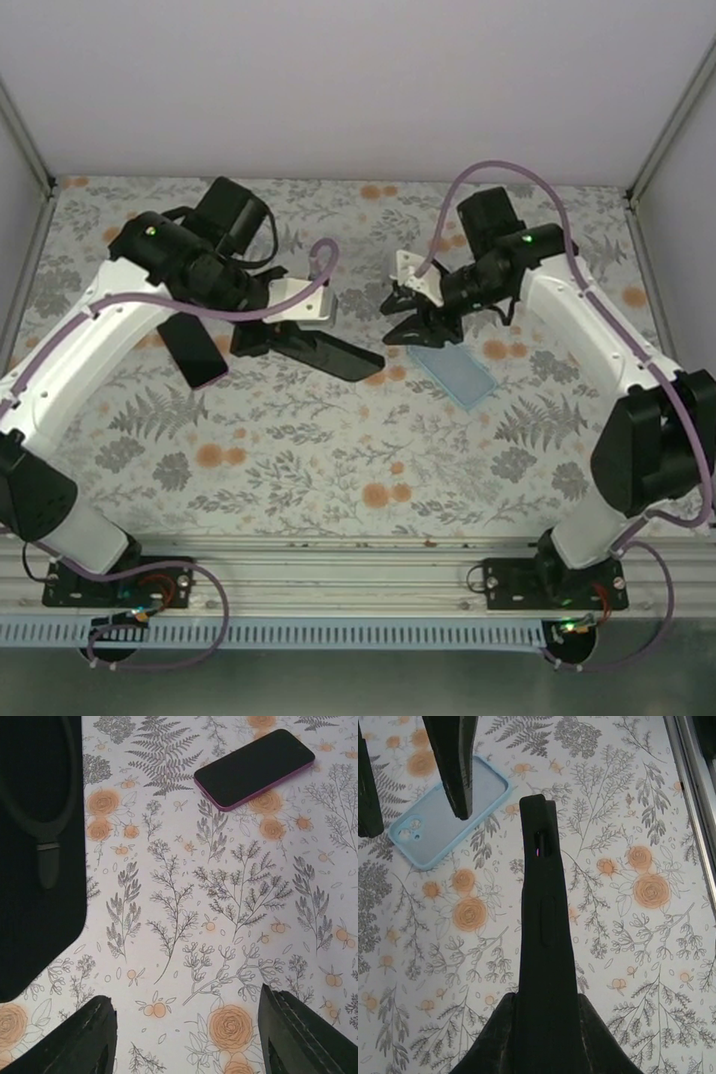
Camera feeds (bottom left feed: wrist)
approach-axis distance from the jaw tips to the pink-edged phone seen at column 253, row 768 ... 36 cm
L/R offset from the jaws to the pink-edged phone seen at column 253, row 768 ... 7 cm to the right
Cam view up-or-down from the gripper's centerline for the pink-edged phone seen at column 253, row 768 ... up
